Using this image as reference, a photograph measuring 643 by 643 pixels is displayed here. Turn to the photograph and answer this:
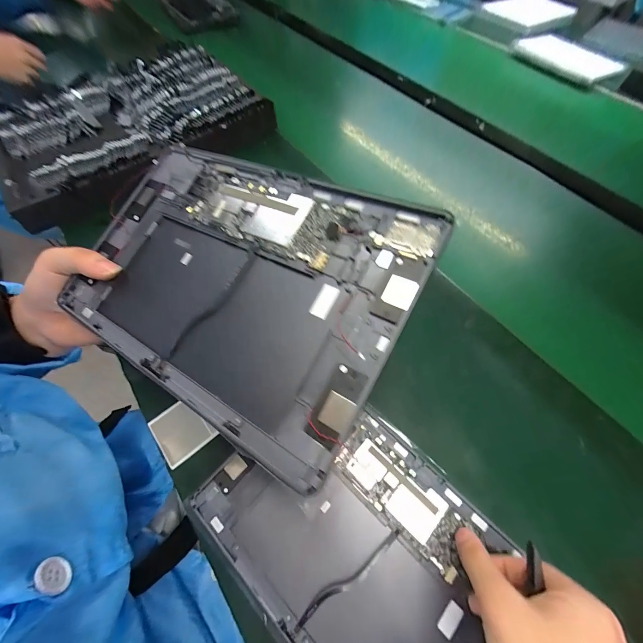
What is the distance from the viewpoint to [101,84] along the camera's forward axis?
50.7cm

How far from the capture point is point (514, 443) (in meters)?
0.321

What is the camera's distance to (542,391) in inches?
12.28

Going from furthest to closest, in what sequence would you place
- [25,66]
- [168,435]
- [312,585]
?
[25,66] > [168,435] > [312,585]

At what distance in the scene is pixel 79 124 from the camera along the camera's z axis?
483mm

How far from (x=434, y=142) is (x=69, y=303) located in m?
0.745

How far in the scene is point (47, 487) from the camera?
197 millimetres

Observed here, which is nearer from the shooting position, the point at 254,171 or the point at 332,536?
the point at 254,171

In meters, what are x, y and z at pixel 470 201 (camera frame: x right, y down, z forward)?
(0.371, -0.298, 0.715)

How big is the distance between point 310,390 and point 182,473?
0.704 feet

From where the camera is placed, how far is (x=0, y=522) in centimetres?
16.2

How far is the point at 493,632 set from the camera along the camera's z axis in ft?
0.530

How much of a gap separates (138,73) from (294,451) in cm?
70.3

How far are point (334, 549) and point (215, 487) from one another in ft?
0.372

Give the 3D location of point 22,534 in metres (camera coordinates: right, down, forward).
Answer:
(-0.172, 0.123, 0.166)

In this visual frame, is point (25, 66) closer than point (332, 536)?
No

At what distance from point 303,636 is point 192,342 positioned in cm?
23.2

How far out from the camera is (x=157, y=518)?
343mm

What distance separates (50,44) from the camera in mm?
776

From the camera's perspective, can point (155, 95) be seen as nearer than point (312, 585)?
No

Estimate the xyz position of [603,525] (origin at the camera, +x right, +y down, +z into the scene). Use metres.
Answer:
(0.267, 0.194, 0.273)

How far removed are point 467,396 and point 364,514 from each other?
0.187 m

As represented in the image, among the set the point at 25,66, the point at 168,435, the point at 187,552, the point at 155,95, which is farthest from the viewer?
the point at 25,66
